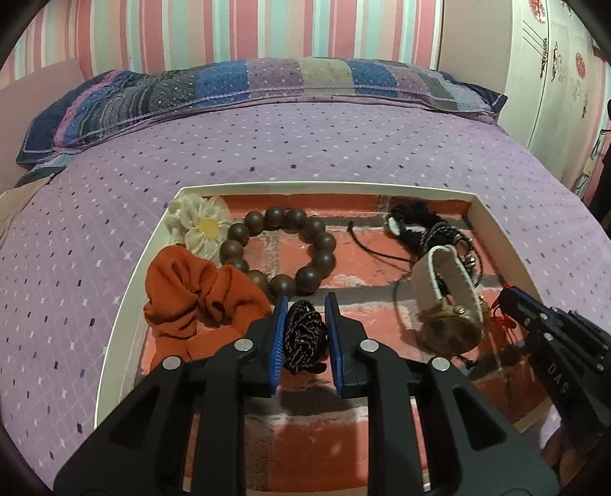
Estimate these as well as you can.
[INFO] real distance the point at <207, 161> to the tray at <131, 290>: 25.7 cm
[INFO] distance camera to the tray at <131, 290>: 13.1 cm
[INFO] the point at <169, 91> z distance from camera: 53.7 cm
